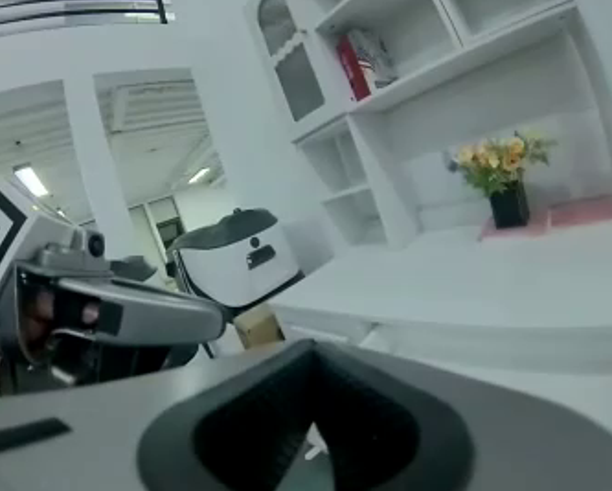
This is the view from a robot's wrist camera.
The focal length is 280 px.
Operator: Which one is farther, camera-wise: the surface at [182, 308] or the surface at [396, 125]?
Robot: surface at [396, 125]
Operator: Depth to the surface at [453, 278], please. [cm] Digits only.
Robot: 61.4
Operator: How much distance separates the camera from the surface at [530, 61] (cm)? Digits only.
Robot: 57.1
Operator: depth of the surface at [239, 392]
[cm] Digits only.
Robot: 8.0
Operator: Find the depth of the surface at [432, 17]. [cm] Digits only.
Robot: 70.0
